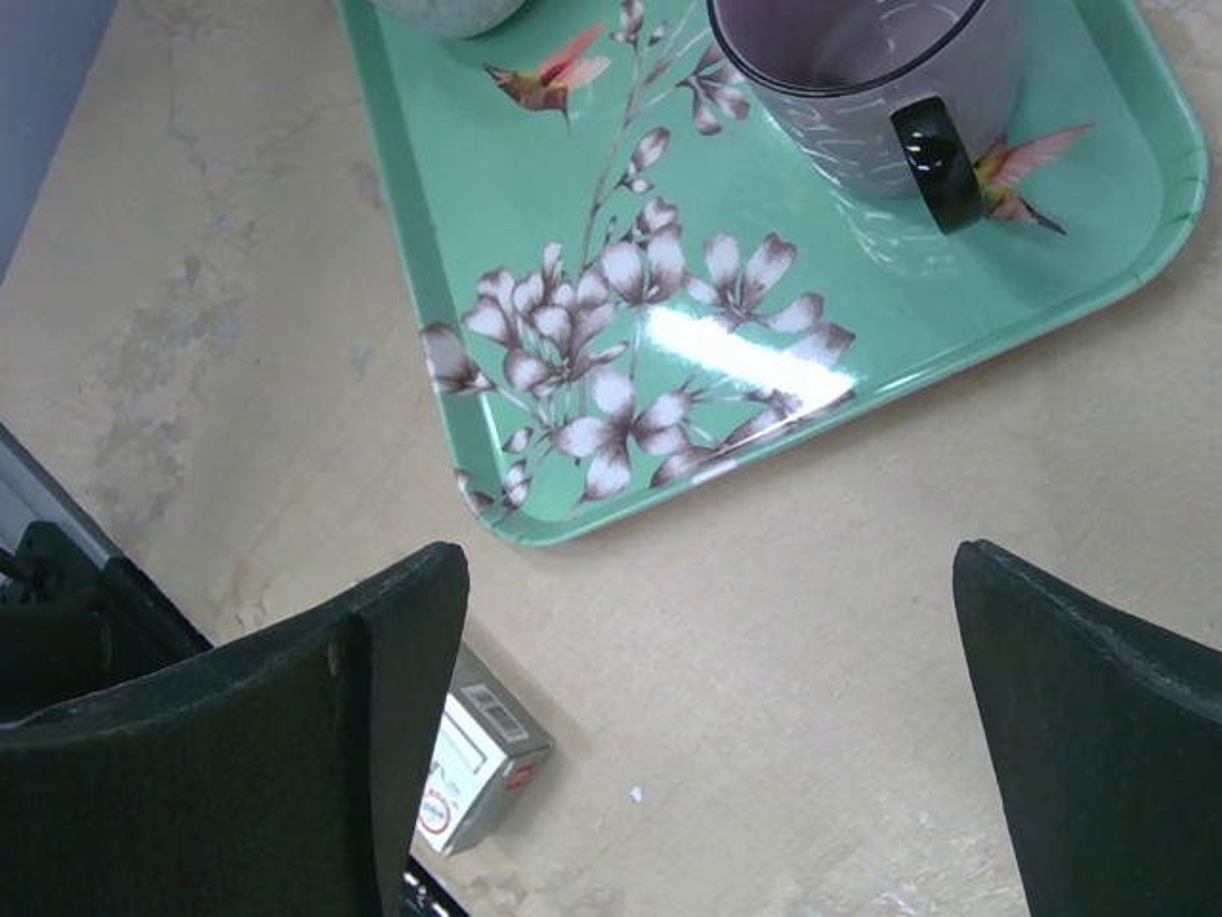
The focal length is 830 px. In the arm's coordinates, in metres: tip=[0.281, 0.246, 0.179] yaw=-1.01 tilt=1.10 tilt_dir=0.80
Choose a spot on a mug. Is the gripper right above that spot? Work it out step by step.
Mug: at (930, 65)
Going straight down, the gripper lands at: (909, 576)
Offset right in the image ≈ 0.032 m
Offset up in the image ≈ 0.133 m
Image right, in the arm's axes = (cos(yaw), sin(yaw)) = (cos(-1.01), sin(-1.01)) = (0.532, -0.847)
Image up, in the arm's axes = (-sin(yaw), cos(yaw)) = (0.847, 0.532)
Move = offset right × image right + offset up × image up = 0.032 × (0.532, -0.847) + 0.133 × (0.847, 0.532) = (0.130, 0.044) m
Target = tip + move = (0.281, 0.246) + (0.130, 0.044) = (0.411, 0.290) m
Distance to move = √(0.130² + 0.044²) = 0.137 m
Lined up (within 0.02 m)? 0.137 ≥ 0.02, so no
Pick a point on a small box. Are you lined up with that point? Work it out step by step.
Small box: at (491, 749)
Going straight down, the gripper lands at: (909, 576)
Offset right in the image ≈ -0.158 m
Offset up in the image ≈ -0.066 m
Image right, in the arm's axes = (cos(yaw), sin(yaw)) = (cos(-1.01), sin(-1.01)) = (0.532, -0.847)
Image up, in the arm's axes = (-sin(yaw), cos(yaw)) = (0.847, 0.532)
Move = offset right × image right + offset up × image up = -0.158 × (0.532, -0.847) + (-0.066) × (0.847, 0.532) = (-0.140, 0.099) m
Target = tip + move = (0.281, 0.246) + (-0.140, 0.099) = (0.141, 0.345) m
Distance to move = √((-0.140)² + 0.099²) = 0.171 m
Lined up (within 0.02 m)? 0.171 ≥ 0.02, so no
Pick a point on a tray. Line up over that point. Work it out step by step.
Tray: at (676, 306)
Going straight down, the gripper lands at: (909, 576)
Offset right in the image ≈ -0.088 m
Offset up in the image ≈ 0.112 m
Image right, in the arm's axes = (cos(yaw), sin(yaw)) = (cos(-1.01), sin(-1.01)) = (0.532, -0.847)
Image up, in the arm's axes = (-sin(yaw), cos(yaw)) = (0.847, 0.532)
Move = offset right × image right + offset up × image up = -0.088 × (0.532, -0.847) + 0.112 × (0.847, 0.532) = (0.048, 0.134) m
Target = tip + move = (0.281, 0.246) + (0.048, 0.134) = (0.329, 0.380) m
Distance to move = √(0.048² + 0.134²) = 0.142 m
Lined up before the move (within 0.02 m)? 0.142 ≥ 0.02, so no
